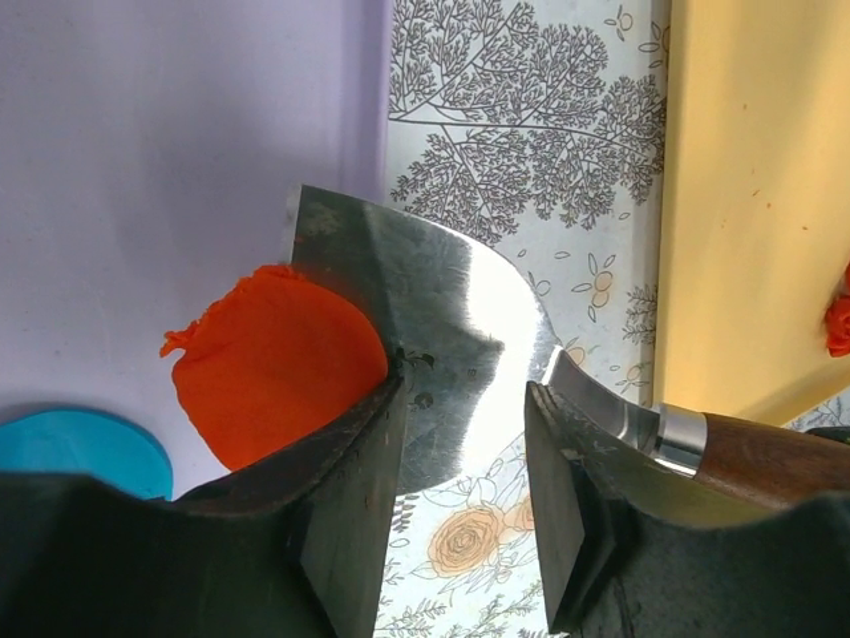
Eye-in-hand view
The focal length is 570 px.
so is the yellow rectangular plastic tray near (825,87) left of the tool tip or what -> no
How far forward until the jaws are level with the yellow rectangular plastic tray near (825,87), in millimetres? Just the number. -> 171
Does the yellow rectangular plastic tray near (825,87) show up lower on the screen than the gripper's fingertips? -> no
